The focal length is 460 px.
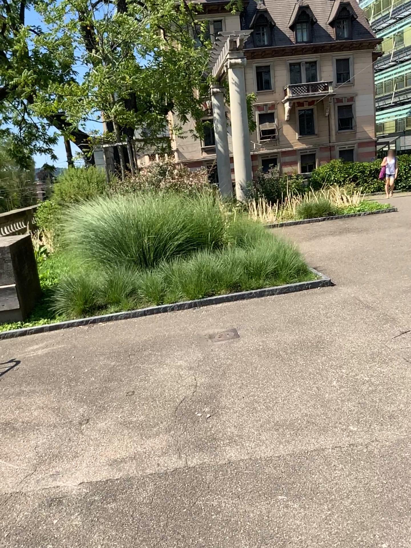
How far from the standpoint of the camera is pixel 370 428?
2492 mm

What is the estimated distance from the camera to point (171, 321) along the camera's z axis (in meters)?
4.96

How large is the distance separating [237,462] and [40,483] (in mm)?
1055

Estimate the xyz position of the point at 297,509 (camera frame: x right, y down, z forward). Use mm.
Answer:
(405, 1052, 2002)

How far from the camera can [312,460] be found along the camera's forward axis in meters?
2.31

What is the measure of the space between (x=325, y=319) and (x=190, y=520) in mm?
2629

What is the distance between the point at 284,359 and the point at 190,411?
928 millimetres

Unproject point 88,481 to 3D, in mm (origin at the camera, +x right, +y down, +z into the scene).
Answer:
(-612, 1121, 2410)

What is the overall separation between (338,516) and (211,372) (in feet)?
5.42

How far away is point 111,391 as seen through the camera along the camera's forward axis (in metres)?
3.39

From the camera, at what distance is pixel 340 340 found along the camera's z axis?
3.74 meters

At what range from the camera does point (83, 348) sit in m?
4.38

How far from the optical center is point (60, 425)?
3006mm

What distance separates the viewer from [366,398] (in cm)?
279

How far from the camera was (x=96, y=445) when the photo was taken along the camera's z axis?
273cm

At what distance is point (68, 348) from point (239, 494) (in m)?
2.72

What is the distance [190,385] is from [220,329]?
1163 mm

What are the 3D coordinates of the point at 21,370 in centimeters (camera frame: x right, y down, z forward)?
(-160, 90, 402)
